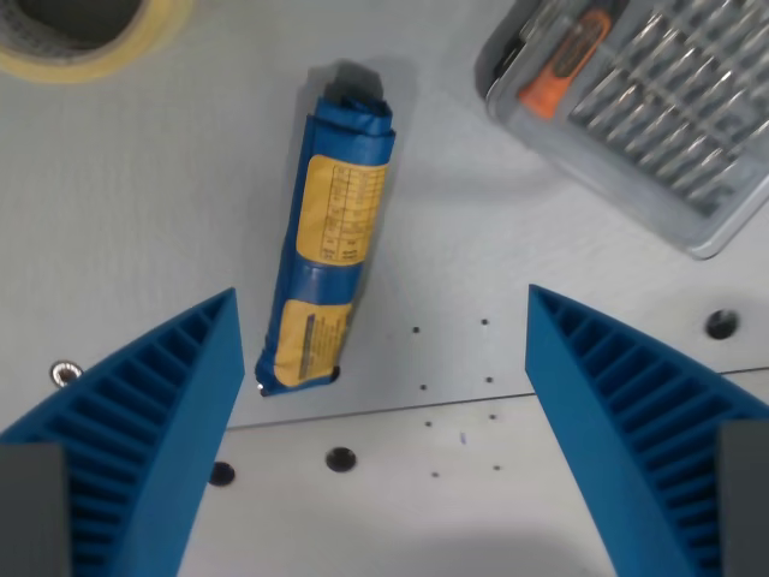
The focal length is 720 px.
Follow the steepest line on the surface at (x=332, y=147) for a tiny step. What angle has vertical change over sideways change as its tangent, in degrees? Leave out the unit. 21
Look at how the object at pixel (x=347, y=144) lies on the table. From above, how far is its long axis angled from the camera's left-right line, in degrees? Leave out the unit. 76
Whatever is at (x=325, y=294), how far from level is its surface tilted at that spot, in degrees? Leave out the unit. 12
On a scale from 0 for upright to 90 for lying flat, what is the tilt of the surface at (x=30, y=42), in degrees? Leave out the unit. 0
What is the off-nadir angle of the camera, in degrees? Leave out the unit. 27
